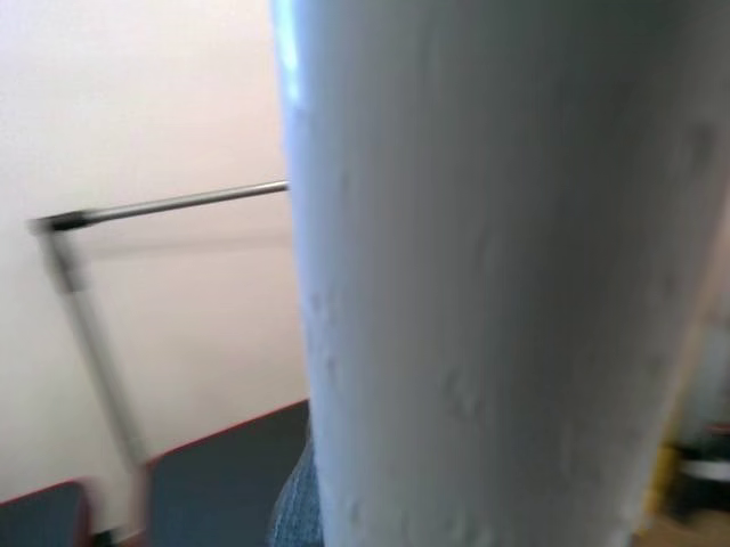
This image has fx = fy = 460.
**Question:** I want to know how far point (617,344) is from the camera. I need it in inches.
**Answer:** 2.4 inches, roughly.

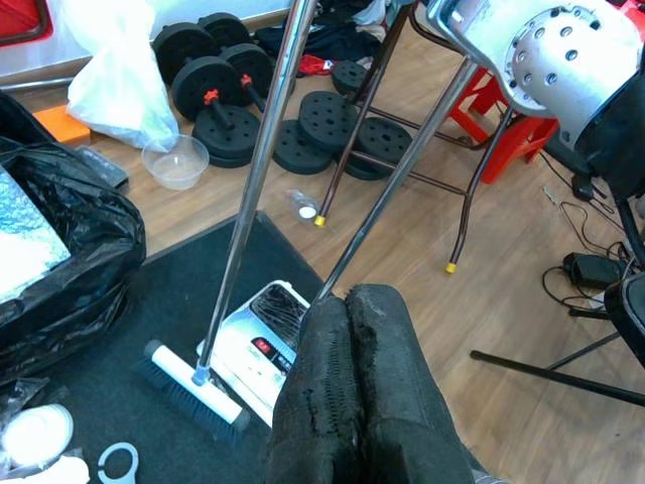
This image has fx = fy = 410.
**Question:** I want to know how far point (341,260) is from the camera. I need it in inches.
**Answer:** 28.6 inches, roughly.

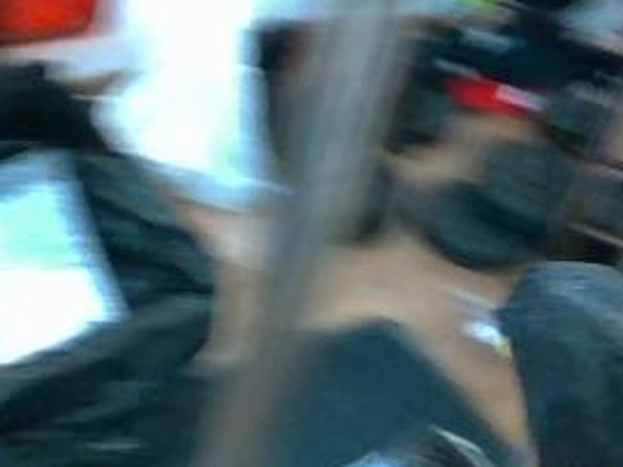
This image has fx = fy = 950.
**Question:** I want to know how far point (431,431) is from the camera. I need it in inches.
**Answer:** 46.8 inches, roughly.

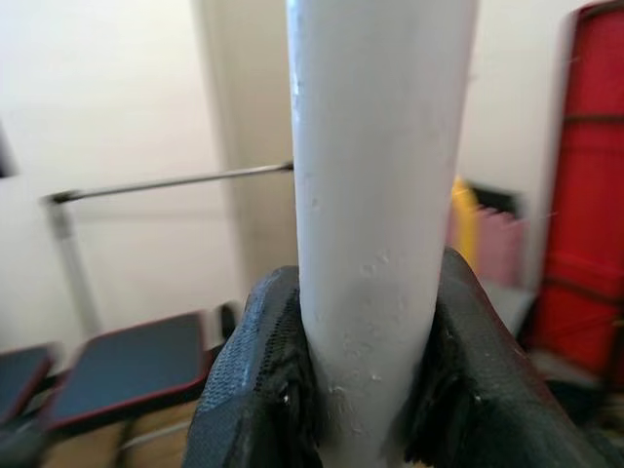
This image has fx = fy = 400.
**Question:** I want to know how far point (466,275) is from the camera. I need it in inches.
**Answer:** 3.1 inches, roughly.

